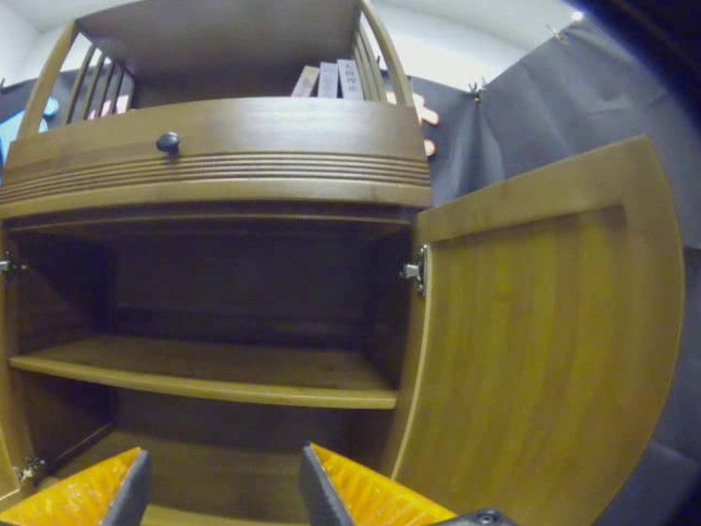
Which object, point (x=193, y=114) or point (x=471, y=408), has more distance to the camera?
[A] point (x=193, y=114) [B] point (x=471, y=408)
[A]
Depth estimate for point (x=176, y=334), please.
[A] 12.2 inches [B] 22.1 inches
[B]
is point (x=83, y=73) further away than 9 inches from cam
[A] Yes [B] No
[A]
Quick one: depth of point (x=254, y=72)?
[A] 89.3 inches [B] 50.2 inches [C] 28.2 inches
[C]
Would point (x=1, y=476) be more than 3.3 inches from the camera in this shot?
[A] Yes [B] No
[A]
Checking: how far is point (x=421, y=105) from my camera right now?
[A] 24.4 inches [B] 13.6 inches [C] 43.7 inches [D] 78.3 inches
[C]
Taking depth into account, what's the distance between point (x=193, y=114) and point (x=1, y=476)?
[A] 6.9 inches [B] 24.5 inches [C] 13.0 inches [D] 46.1 inches
[B]
